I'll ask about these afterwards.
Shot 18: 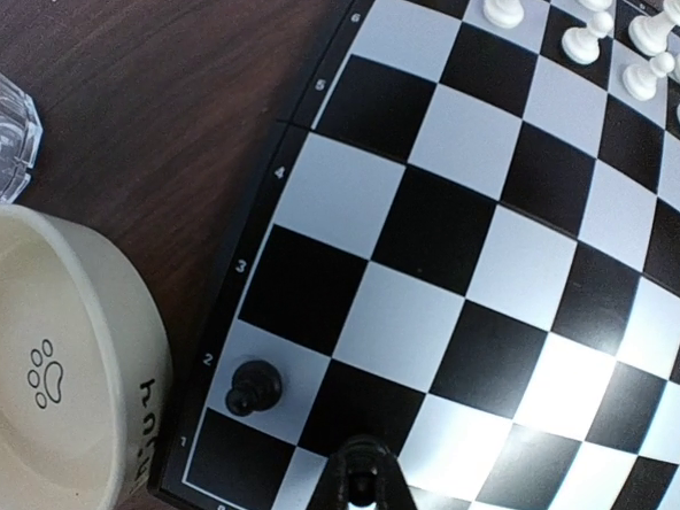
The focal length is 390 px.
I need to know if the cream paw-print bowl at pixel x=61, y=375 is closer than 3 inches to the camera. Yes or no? no
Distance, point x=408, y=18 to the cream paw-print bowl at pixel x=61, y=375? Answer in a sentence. As the crow flies, point x=408, y=18 to the cream paw-print bowl at pixel x=61, y=375 is 7.5 inches.
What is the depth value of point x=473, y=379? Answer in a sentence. As far as I can tell, point x=473, y=379 is 4.4 inches from the camera.
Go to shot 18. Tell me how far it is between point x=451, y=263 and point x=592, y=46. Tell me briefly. The straight-line distance between point x=451, y=263 and point x=592, y=46 is 4.0 inches.
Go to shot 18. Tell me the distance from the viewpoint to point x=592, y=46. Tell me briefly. Point x=592, y=46 sits 4.4 inches from the camera.
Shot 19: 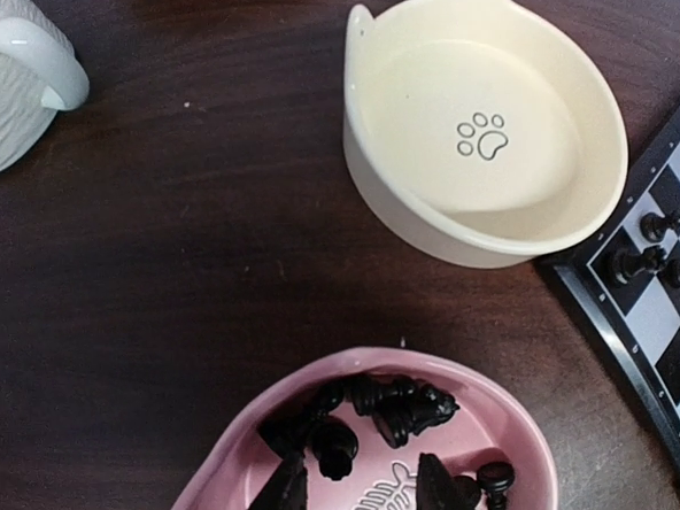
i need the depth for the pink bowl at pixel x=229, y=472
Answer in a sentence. From where the picture was taken, the pink bowl at pixel x=229, y=472 is about 4.5 inches away.
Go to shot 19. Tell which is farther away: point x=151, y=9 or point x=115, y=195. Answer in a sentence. Of point x=151, y=9 and point x=115, y=195, the one with the larger depth is point x=151, y=9.
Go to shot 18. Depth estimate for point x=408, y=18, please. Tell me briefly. The distance between the lens and point x=408, y=18 is 4.8 inches.
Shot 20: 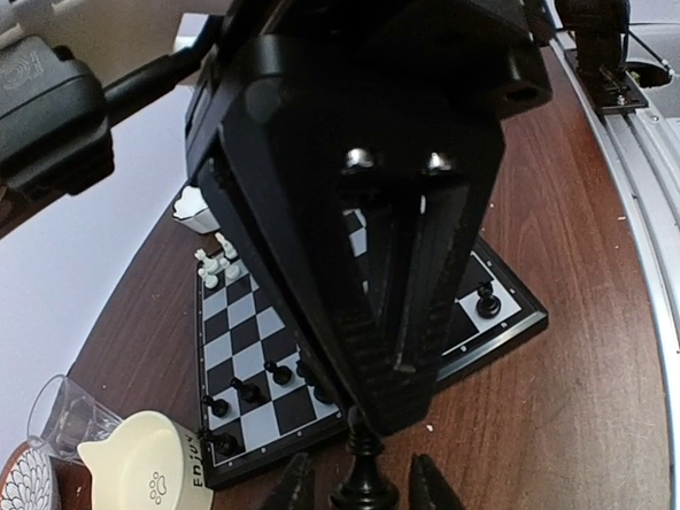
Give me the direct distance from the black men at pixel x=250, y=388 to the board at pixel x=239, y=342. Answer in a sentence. Measured point to point, the black men at pixel x=250, y=388 and the board at pixel x=239, y=342 are 2.4 inches apart.
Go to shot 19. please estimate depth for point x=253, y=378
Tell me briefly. The scene depth at point x=253, y=378 is 5.9 inches.
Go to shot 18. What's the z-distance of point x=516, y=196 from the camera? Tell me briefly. Point x=516, y=196 has a depth from the camera of 4.5 inches.
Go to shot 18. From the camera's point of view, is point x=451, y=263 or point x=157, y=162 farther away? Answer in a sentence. Measured from the camera, the farther of point x=157, y=162 and point x=451, y=263 is point x=157, y=162.
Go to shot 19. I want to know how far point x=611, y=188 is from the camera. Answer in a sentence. The distance between the camera and point x=611, y=188 comes out to 5.2 inches.
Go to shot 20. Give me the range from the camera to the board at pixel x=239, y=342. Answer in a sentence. The distance between the camera and the board at pixel x=239, y=342 comes out to 13.2 inches.
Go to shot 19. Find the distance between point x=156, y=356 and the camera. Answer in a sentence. Seen from the camera, point x=156, y=356 lies at a depth of 5.9 inches.
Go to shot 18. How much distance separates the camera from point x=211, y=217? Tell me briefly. Point x=211, y=217 has a depth from the camera of 5.4 inches.
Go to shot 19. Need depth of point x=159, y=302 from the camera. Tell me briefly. The z-distance from the camera to point x=159, y=302 is 6.1 inches.
